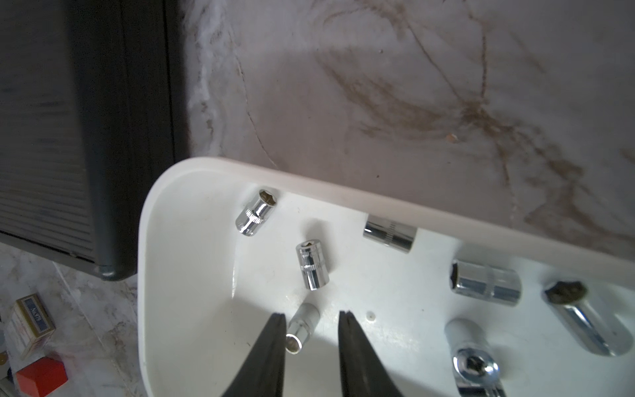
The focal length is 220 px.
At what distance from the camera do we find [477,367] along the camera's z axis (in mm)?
109

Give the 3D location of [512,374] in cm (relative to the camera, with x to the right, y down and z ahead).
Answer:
(10.8, 9.0, 12.1)

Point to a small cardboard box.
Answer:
(31,323)

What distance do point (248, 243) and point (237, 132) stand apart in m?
0.078

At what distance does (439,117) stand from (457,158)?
22 mm

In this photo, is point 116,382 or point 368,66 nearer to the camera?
point 368,66

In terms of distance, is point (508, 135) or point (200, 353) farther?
point (200, 353)

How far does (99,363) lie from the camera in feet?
0.953

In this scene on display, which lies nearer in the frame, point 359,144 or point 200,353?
point 359,144

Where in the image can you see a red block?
(41, 376)

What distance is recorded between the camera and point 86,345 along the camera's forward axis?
0.971 feet

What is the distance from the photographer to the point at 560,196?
10.6 cm

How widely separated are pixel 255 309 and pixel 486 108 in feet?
0.634

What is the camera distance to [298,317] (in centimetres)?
14.9

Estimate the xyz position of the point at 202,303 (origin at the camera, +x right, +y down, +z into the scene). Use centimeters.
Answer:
(-7.9, 7.1, 15.9)

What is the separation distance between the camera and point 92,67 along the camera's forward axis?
0.122 metres

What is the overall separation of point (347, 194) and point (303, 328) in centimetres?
10.6

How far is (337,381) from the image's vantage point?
0.527 ft

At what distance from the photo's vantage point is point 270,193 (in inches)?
6.02
